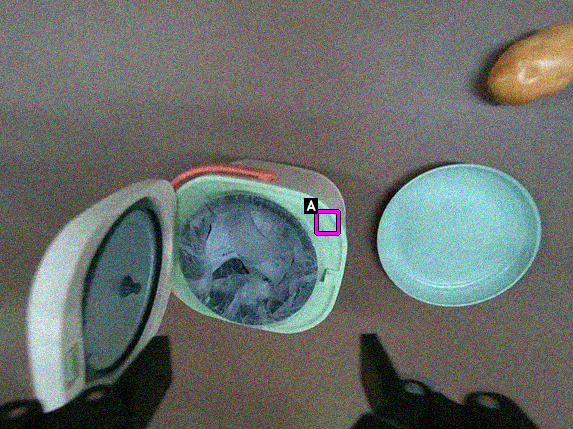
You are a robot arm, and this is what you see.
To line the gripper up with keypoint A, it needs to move 43 mm to the right.
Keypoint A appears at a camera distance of 317 mm.
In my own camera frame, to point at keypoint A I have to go up.
